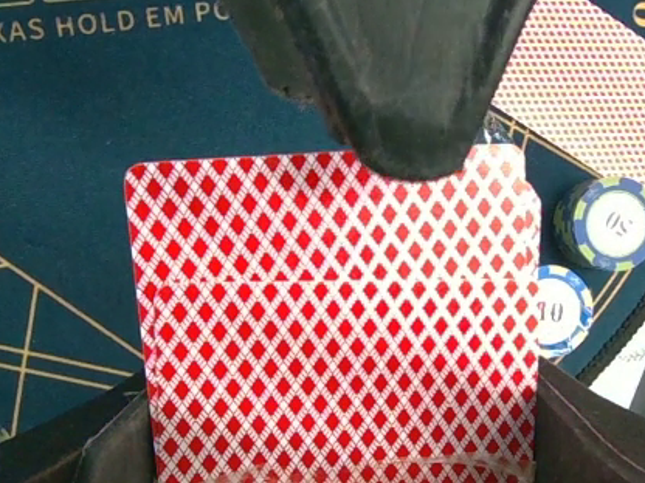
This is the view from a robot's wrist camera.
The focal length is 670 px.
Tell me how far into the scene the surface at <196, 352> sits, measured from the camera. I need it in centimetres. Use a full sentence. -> The surface at <196, 352> lies at roughly 10.6 cm from the camera.
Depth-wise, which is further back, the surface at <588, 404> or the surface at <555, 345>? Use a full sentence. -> Checking the surface at <588, 404> against the surface at <555, 345>, the farther from the camera turns out to be the surface at <555, 345>.
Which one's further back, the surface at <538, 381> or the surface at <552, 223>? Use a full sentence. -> Of the surface at <538, 381> and the surface at <552, 223>, the more remote from the camera is the surface at <552, 223>.
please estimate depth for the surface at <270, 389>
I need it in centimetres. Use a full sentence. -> The z-distance from the camera to the surface at <270, 389> is 10.7 cm.
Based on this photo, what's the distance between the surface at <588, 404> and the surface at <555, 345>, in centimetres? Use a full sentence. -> The Euclidean distance from the surface at <588, 404> to the surface at <555, 345> measures 18.9 cm.
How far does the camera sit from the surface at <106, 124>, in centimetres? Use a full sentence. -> In camera coordinates, the surface at <106, 124> has a depth of 27.8 cm.
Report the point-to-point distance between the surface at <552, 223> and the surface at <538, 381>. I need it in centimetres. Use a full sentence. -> The 3D distance between the surface at <552, 223> and the surface at <538, 381> comes to 19.8 cm.
